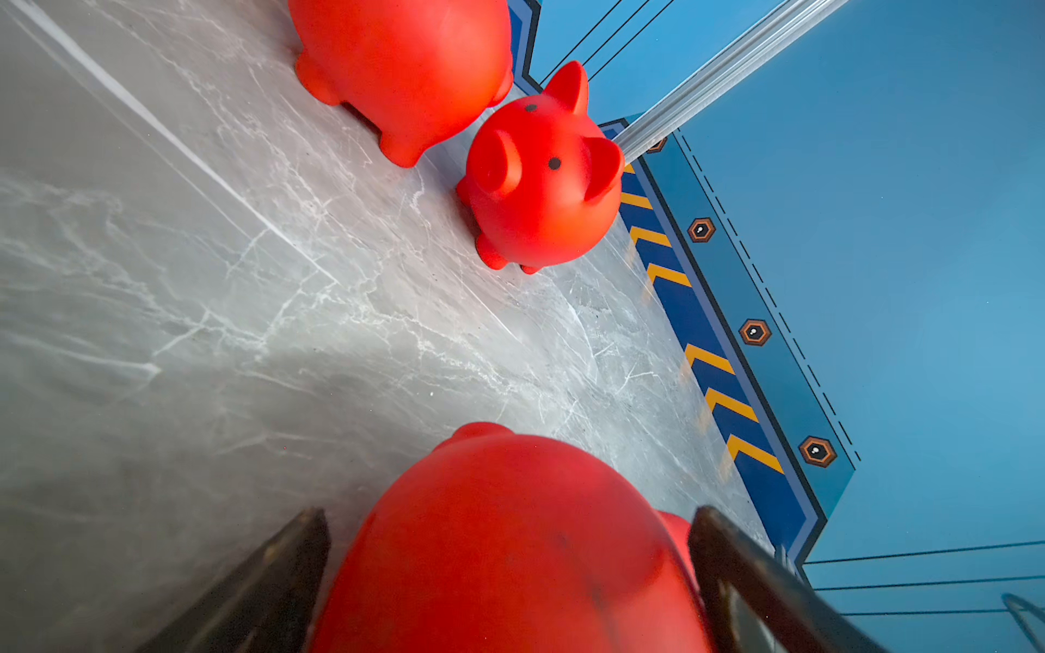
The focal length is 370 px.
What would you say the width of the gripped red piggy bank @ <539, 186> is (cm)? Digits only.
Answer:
9.3
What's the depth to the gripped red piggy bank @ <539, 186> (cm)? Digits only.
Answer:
20.9
